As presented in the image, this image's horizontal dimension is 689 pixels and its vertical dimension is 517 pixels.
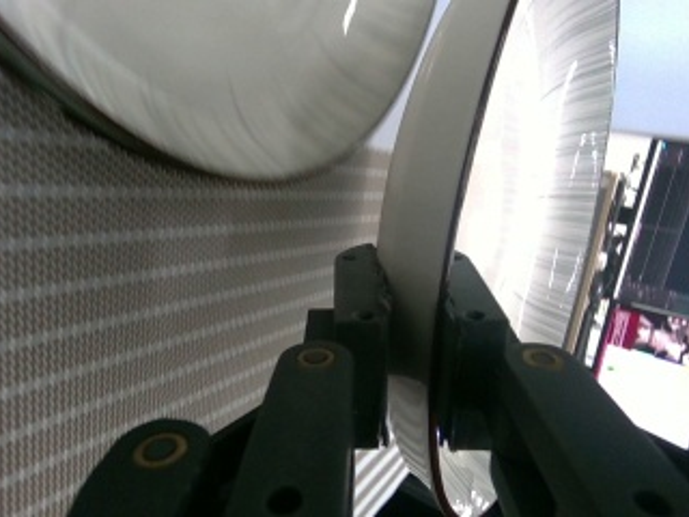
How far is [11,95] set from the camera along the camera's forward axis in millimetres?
105

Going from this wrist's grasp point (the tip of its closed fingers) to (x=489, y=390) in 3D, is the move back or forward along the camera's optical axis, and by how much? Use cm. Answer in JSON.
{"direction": "back", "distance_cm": 3.4}

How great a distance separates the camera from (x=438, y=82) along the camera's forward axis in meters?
0.083

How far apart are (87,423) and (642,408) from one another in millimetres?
2055

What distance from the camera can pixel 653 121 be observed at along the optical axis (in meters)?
1.649

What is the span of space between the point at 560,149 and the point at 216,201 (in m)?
0.156

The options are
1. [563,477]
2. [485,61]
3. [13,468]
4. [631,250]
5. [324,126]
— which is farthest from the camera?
[631,250]

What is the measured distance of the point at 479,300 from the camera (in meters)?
0.083

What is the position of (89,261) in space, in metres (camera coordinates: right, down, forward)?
(-0.070, 0.001, 0.130)

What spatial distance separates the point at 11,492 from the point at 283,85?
0.140 metres

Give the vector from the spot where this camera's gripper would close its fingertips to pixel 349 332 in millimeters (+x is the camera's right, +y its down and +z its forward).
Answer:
(-11, 6, -35)

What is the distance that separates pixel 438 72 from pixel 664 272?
2101mm

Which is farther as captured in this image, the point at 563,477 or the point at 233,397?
the point at 233,397

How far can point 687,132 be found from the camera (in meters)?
1.603

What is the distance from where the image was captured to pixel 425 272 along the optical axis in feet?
0.273

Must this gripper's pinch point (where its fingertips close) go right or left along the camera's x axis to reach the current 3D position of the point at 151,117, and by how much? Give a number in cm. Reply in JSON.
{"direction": "left", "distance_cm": 5.6}

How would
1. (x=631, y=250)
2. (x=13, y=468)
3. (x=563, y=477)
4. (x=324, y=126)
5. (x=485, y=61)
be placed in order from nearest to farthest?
(x=563, y=477) → (x=485, y=61) → (x=13, y=468) → (x=324, y=126) → (x=631, y=250)

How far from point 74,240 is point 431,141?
0.322 feet

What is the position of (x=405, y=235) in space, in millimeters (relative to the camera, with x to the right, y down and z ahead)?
(11, -4, 86)

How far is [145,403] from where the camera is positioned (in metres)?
0.158

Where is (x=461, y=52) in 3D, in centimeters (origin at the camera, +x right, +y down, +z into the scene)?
(2.1, -3.6, 8.1)

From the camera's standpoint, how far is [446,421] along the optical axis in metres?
0.082

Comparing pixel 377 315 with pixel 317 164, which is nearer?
pixel 377 315

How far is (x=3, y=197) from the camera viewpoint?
0.108m

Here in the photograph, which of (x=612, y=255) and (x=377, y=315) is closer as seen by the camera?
(x=377, y=315)

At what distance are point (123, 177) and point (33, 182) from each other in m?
0.024

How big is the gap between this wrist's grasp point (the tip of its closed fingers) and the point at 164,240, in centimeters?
7.9
